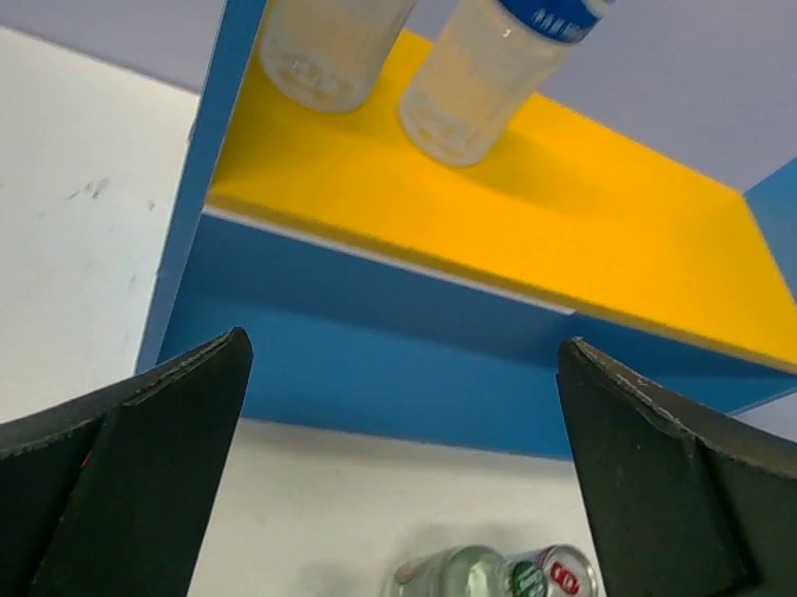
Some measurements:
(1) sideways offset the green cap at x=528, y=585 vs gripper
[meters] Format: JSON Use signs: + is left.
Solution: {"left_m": -0.071}
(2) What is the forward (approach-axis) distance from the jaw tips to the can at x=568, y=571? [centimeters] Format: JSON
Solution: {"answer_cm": 0.7}
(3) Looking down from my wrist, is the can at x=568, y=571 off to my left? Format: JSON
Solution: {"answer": false}
